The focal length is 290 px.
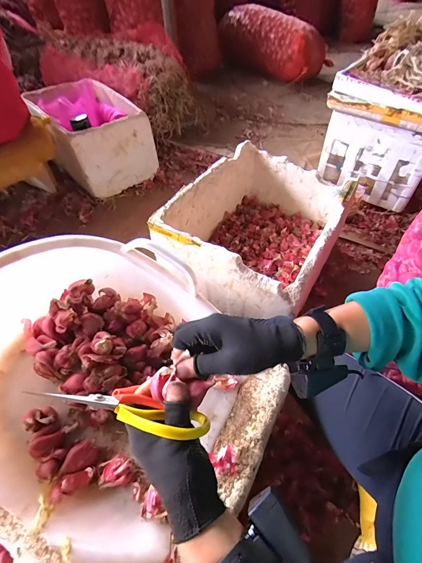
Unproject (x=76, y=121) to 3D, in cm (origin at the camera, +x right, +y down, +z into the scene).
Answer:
(-46.5, -55.2, 118.1)

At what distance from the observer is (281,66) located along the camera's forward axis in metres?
2.167

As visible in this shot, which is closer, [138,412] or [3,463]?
[138,412]

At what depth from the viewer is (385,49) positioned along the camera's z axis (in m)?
1.221

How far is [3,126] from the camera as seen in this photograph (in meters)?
1.050

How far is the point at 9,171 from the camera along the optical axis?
1.100 metres

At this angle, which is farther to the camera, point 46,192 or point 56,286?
point 46,192

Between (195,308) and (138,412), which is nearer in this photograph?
(138,412)

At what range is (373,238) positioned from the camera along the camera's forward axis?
1.142 metres

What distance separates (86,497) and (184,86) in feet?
5.319

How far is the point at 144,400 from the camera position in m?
0.307

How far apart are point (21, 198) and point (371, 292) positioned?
1418mm

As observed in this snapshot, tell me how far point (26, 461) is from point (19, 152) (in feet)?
3.325

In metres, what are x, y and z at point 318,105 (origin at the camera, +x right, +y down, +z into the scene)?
(0.725, -1.134, 1.995)

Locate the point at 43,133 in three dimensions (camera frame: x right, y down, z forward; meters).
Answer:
(-0.553, -0.485, 1.133)

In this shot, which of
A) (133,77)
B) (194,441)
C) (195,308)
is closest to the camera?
(194,441)

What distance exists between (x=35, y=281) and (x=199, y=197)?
54.0 cm

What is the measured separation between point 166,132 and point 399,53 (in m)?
1.015

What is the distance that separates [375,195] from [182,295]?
1068mm

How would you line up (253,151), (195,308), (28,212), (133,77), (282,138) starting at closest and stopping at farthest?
(195,308) < (253,151) < (28,212) < (133,77) < (282,138)

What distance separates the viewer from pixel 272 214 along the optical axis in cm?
118.7

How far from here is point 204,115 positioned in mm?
1662

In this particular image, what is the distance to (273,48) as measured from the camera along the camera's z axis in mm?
2091
